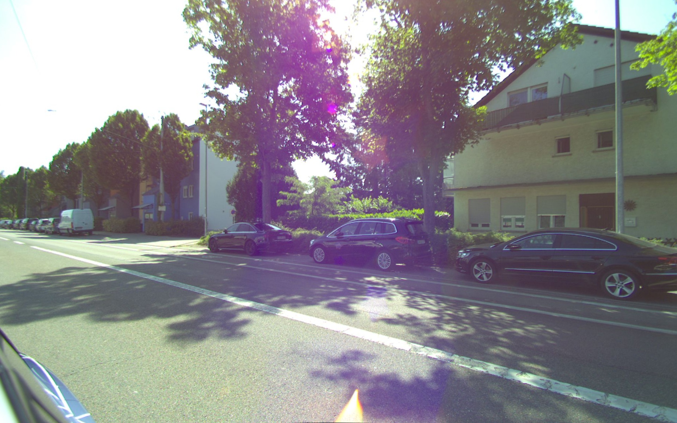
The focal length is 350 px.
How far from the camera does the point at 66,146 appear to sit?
53.2m

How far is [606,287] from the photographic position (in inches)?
285

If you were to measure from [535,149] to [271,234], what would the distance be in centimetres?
1346

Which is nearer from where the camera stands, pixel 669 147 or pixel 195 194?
pixel 669 147

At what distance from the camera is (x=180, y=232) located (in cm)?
3262

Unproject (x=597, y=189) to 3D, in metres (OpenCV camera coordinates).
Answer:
(11.63, -0.88, 15.47)

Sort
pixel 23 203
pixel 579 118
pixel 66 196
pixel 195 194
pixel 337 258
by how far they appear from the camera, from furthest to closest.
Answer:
pixel 23 203, pixel 66 196, pixel 195 194, pixel 579 118, pixel 337 258

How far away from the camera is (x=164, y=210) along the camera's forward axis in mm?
32020

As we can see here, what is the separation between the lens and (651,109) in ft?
46.2

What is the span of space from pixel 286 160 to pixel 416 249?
417 inches

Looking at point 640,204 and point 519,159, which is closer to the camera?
point 640,204

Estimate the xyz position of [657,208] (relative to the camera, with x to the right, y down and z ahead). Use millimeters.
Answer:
(12884, -54, 13995)

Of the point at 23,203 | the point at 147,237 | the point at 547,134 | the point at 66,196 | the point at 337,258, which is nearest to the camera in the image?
the point at 337,258

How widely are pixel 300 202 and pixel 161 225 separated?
51.4 feet

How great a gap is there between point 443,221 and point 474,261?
414 inches

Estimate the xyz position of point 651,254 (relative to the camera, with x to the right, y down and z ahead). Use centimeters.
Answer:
(617, 84, 682)

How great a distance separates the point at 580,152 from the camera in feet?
52.4

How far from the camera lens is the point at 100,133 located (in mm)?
37969

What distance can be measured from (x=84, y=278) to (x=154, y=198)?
29.7 metres

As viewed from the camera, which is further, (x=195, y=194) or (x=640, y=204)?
(x=195, y=194)

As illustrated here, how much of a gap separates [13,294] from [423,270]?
32.9 ft

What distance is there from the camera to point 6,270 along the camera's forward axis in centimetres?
1006

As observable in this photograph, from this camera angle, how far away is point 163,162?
31082mm
